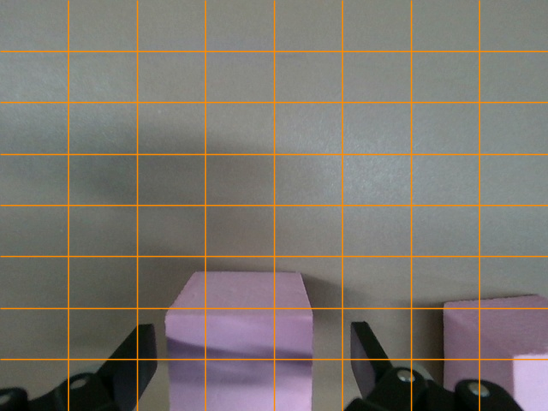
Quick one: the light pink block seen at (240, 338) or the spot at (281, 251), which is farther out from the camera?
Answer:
the spot at (281, 251)
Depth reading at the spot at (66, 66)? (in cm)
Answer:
18.1 cm
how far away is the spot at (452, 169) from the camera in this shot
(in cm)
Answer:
19.1 cm
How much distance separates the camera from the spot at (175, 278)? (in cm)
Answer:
19.6 cm
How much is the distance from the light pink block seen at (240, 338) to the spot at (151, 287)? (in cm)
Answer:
8.5 cm
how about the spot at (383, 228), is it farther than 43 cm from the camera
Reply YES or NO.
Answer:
NO
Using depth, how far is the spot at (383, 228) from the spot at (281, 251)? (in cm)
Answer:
6.2 cm
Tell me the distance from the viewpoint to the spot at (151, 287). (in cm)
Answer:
19.6 cm
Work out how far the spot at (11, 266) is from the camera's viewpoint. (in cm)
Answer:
19.3 cm
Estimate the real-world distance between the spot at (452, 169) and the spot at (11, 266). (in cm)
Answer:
26.5 cm
